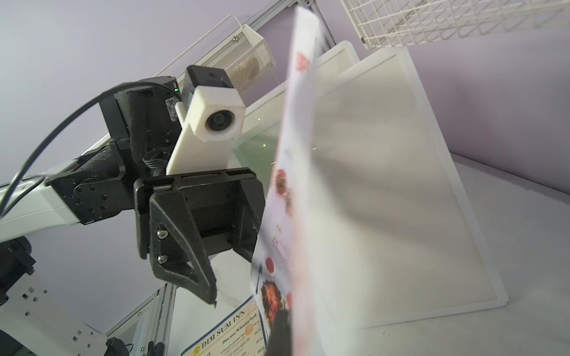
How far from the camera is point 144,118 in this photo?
0.817 ft

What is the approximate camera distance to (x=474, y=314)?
12.66 inches

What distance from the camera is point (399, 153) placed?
286 mm

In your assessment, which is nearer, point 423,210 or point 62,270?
point 423,210

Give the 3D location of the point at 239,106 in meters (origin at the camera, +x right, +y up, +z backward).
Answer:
(-0.031, 0.047, -0.185)

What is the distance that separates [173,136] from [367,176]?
212 millimetres

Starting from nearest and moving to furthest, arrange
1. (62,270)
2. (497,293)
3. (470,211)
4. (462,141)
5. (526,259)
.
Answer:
(470,211), (497,293), (526,259), (462,141), (62,270)

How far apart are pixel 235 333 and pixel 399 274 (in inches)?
13.80

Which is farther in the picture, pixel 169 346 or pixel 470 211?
pixel 169 346

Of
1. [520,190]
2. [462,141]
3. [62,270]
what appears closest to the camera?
[520,190]

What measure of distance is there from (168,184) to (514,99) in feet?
1.42

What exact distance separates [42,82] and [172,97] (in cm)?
55.7

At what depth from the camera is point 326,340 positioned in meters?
0.41

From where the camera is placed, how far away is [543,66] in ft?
0.96

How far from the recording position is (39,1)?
1.785 feet

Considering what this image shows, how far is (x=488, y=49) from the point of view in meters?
0.34

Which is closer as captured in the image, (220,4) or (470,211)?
(470,211)

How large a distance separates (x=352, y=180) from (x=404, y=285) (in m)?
0.15

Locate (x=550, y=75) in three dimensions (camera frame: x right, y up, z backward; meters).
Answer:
(0.300, 0.108, -0.291)

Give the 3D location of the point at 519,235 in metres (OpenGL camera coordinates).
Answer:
(0.312, -0.071, -0.349)

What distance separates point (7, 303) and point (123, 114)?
0.34m

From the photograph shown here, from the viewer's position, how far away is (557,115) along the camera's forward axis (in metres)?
0.31

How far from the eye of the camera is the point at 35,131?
2.034 ft
